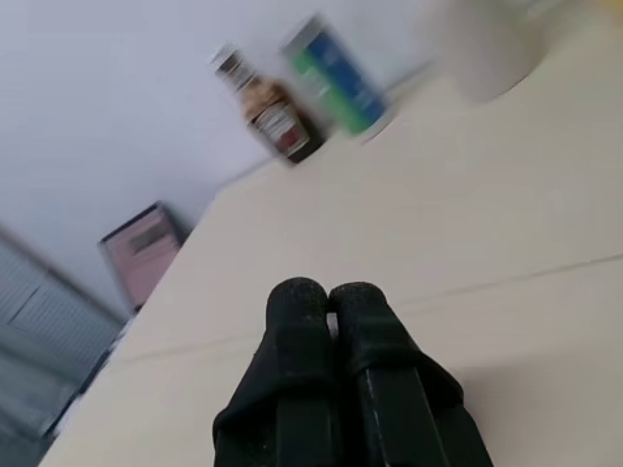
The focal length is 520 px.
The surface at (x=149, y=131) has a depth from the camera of 90.2 centimetres.
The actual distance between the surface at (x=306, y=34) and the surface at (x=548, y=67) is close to 24.1 centimetres.
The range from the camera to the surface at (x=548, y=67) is 46.2 centimetres.
